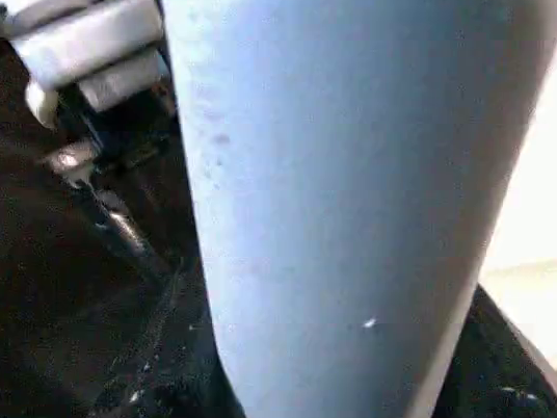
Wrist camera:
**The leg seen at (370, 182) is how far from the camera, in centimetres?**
I'd estimate 4.7 centimetres.

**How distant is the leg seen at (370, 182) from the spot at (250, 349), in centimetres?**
roughly 3.3 centimetres

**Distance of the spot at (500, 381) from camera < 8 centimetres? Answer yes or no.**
Yes

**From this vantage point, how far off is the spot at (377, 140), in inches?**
The depth is 1.8 inches.

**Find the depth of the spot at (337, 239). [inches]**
2.0 inches.

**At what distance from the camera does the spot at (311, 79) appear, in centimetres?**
Somewhere near 4.3 centimetres.

